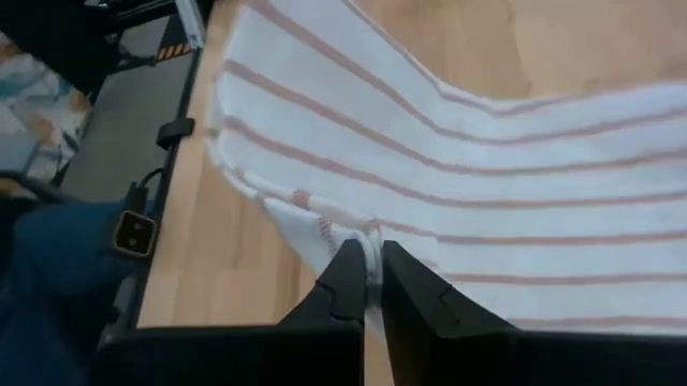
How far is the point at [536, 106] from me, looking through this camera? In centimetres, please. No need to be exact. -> Roughly 32 cm from the viewpoint.
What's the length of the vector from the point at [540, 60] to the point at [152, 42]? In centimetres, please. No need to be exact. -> ~247 cm
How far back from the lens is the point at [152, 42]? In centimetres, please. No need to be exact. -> Its depth is about 219 cm.
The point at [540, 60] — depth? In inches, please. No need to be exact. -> Looks like 14 in.
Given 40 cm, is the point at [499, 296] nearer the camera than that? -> yes
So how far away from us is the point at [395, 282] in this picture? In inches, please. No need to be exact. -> Roughly 3 in.
